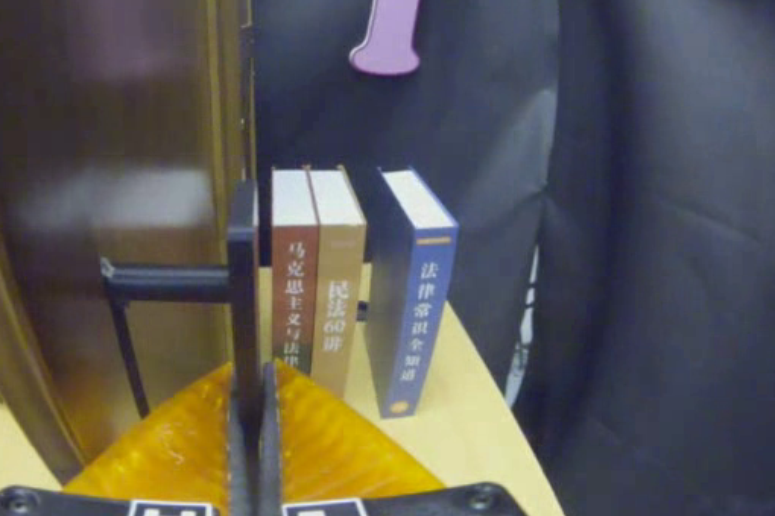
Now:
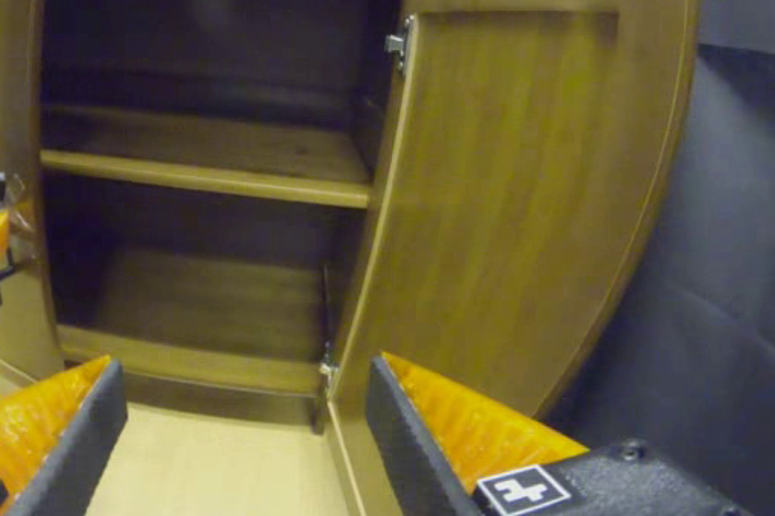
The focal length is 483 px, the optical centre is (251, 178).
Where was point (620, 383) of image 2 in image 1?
[631, 331]
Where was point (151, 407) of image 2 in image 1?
hidden
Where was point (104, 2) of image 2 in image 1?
out of view
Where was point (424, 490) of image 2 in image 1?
on the gripper
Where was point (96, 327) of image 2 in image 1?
out of view
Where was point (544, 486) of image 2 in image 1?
on the gripper
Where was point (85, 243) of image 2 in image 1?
out of view
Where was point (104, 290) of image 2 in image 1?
hidden
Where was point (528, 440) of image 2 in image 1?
on the gripper
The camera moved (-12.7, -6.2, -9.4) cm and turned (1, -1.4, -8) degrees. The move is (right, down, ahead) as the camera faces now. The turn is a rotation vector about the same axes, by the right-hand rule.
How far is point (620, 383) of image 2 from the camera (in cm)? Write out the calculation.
Same point in image 1: (631, 331)
Lens distortion: too large to triangulate
Estimated depth: about 60.3 cm
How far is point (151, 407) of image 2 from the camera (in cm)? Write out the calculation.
Same point in image 1: hidden, so can't triangulate
Estimated depth: about 57.1 cm
